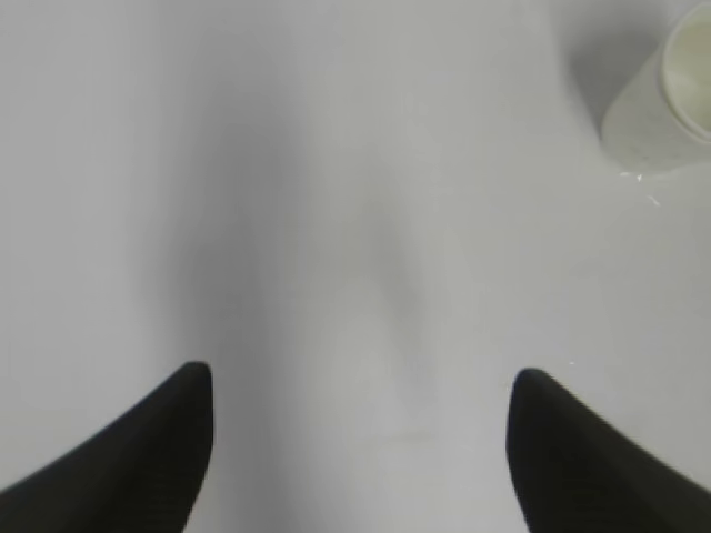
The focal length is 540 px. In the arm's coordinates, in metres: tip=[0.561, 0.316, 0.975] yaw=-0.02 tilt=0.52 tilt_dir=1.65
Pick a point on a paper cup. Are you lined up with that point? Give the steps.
Paper cup: at (667, 100)
Where the gripper would land: (379, 353)
Offset right in the picture ≈ 0.129 m
Offset up in the picture ≈ 0.116 m
Picture right, in the arm's axes = (cos(yaw), sin(yaw)) = (cos(-0.02), sin(-0.02)) = (1.000, -0.020)
Picture up, in the arm's axes = (-sin(yaw), cos(yaw)) = (0.020, 1.000)
Move = offset right × picture right + offset up × picture up = 0.129 × (1.000, -0.020) + 0.116 × (0.020, 1.000) = (0.131, 0.113) m
Goal = tip + move = (0.561, 0.316) + (0.131, 0.113) = (0.692, 0.429) m
Distance to move = √(0.131² + 0.113²) = 0.173 m
Lined up (within 0.02 m)? 0.173 ≥ 0.02, so no
